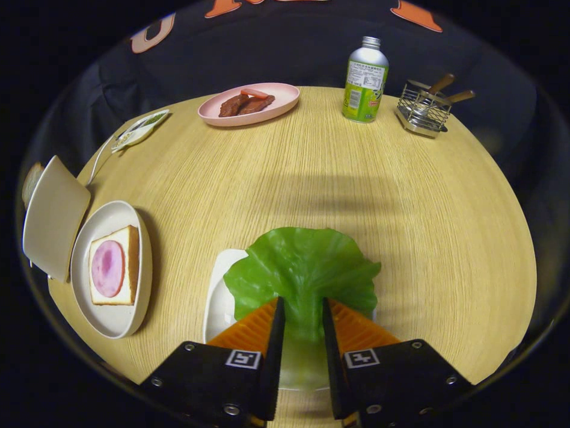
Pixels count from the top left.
When the spot at (222, 144) and the spot at (329, 285) are compared by distance to the camera, the closer is the spot at (329, 285).
The spot at (287, 305) sits 0.13 m from the camera.
The depth at the spot at (424, 283) is 0.14 m.
